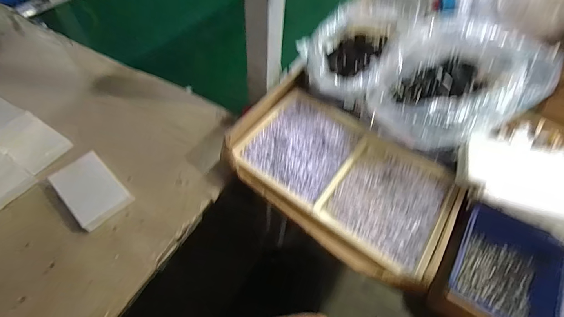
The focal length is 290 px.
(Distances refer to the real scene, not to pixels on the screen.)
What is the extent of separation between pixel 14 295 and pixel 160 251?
0.594 ft

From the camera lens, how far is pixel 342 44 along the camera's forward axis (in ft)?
1.882

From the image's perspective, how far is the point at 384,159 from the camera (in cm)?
49.8

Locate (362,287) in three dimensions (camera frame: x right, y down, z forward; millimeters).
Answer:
(307, 493, 1119)

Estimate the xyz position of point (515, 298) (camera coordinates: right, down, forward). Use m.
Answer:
(0.302, 0.182, 0.378)

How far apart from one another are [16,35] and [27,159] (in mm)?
376

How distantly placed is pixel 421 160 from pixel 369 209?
13.5cm

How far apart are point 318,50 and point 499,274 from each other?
41.9 cm

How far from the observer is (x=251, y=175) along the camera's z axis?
0.433 m

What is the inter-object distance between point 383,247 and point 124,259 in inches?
14.04

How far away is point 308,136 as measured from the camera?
49.4 cm

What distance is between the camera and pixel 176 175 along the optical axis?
476 mm

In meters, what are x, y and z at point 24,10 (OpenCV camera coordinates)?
(-0.643, -0.368, 0.728)

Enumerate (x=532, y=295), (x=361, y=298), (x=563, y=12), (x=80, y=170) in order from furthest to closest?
(x=361, y=298) → (x=563, y=12) → (x=80, y=170) → (x=532, y=295)

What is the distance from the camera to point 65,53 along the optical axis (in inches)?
25.36

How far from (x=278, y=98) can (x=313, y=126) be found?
0.081 m

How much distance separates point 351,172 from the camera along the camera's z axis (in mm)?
476

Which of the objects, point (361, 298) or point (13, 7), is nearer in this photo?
point (13, 7)

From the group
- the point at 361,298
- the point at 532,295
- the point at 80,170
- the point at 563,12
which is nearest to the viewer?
the point at 532,295

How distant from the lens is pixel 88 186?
0.440m

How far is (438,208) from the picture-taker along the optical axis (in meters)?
0.445

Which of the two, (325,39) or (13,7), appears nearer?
(325,39)
